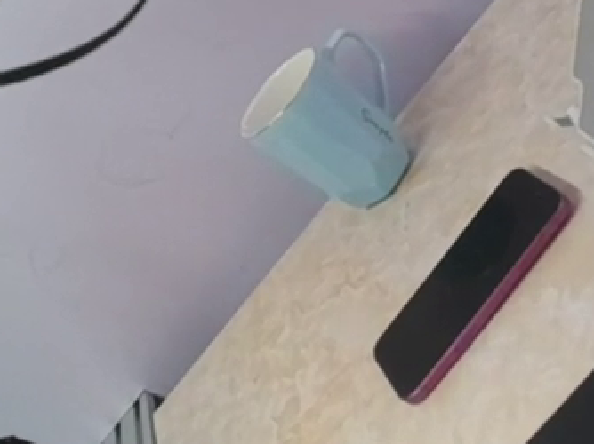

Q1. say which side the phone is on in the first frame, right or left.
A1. Right.

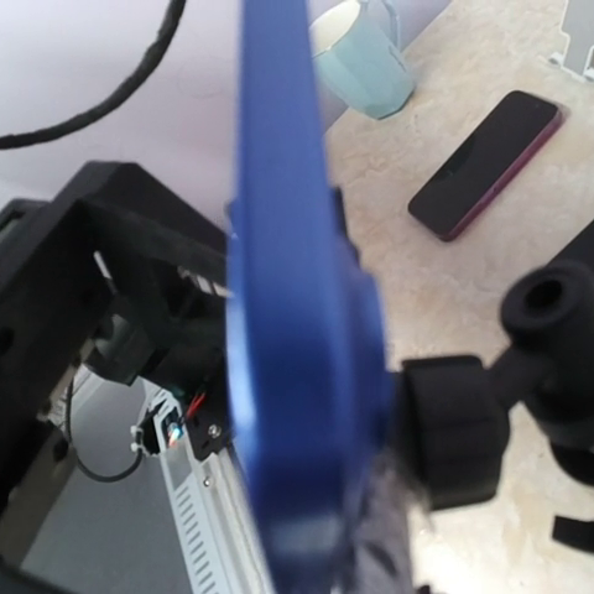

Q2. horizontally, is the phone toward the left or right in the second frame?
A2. Right.

